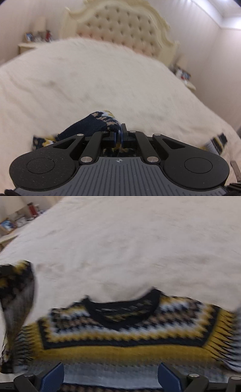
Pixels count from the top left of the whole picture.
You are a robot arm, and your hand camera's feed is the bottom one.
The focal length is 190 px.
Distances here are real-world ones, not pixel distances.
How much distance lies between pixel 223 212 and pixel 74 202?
3.118 ft

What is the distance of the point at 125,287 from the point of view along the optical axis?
1.585 feet

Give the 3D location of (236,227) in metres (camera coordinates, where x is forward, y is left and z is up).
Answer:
(0.593, -0.423, 0.259)

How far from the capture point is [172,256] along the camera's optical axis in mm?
540

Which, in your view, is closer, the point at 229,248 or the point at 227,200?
the point at 229,248

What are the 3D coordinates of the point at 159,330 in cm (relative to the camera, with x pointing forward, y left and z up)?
(34.6, -7.1, -6.6)

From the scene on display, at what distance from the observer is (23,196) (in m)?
1.623

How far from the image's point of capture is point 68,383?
29.7cm

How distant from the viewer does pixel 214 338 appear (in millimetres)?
304

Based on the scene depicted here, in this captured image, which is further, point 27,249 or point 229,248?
point 27,249

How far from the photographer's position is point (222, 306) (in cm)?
36.7

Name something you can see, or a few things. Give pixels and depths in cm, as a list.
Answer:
- small knit sweater [125,343]: 34.1 cm
- cream bed [148,237]: 65.8 cm

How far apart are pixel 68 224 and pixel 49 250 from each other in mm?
234

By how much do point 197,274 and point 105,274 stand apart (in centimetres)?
25.1

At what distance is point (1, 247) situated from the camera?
1652 millimetres

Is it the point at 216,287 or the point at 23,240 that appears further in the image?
the point at 23,240

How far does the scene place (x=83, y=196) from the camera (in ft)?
4.068

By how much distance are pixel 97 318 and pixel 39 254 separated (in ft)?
1.733
